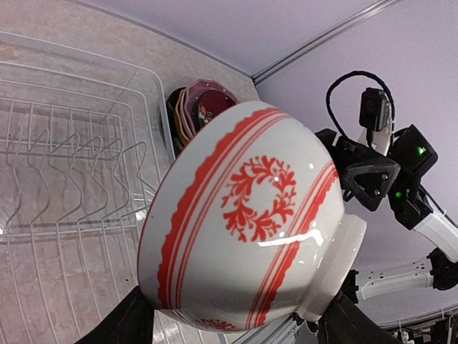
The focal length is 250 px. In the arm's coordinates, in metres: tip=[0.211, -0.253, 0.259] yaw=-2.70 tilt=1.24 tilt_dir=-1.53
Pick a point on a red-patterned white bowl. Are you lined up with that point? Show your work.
Red-patterned white bowl: pixel (250, 241)
Where the gripper would land if lowered vertically: (232, 297)
Gap right in the picture ≈ -0.024 m (measured parallel to the ground, though from here the point appears right of the landing spot)
Gap up in the picture ≈ 0.012 m
Picture right, in the arm's axes = (cos(yaw), sin(yaw)) = (cos(-2.70), sin(-2.70)) = (-0.904, -0.427)
Picture up, in the arm's axes = (-sin(yaw), cos(yaw)) = (0.427, -0.904)
Move = gap right · picture right + gap up · picture up = -0.024 · (-0.904, -0.427) + 0.012 · (0.427, -0.904) = (0.027, -0.001) m
Goal = tip + move = (0.211, -0.253) + (0.027, -0.001) = (0.238, -0.254) m
Length of the move = √(0.027² + (-0.001)²) = 0.027 m
Lined up (within 0.02 m)? 0.027 ≥ 0.02, so no
